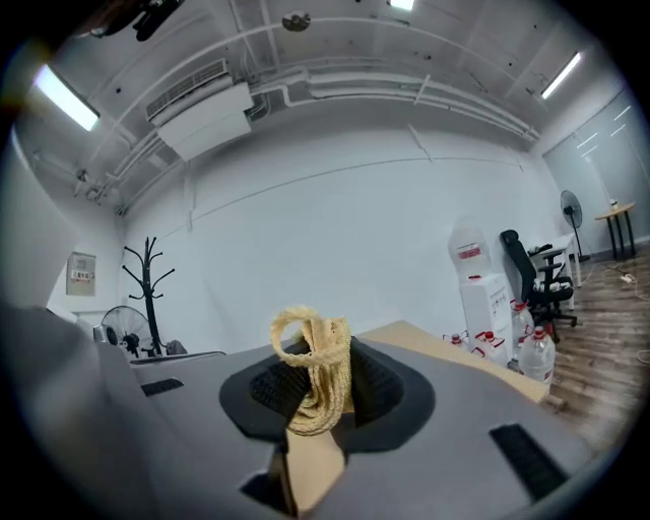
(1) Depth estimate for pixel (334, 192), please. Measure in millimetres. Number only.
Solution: 1364
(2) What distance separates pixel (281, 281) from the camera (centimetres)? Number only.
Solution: 123.5
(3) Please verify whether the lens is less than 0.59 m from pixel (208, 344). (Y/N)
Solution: N
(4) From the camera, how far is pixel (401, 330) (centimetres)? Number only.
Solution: 92.9
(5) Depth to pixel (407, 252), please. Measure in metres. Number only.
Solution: 1.242
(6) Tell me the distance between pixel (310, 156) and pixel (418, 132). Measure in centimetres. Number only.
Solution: 149.9
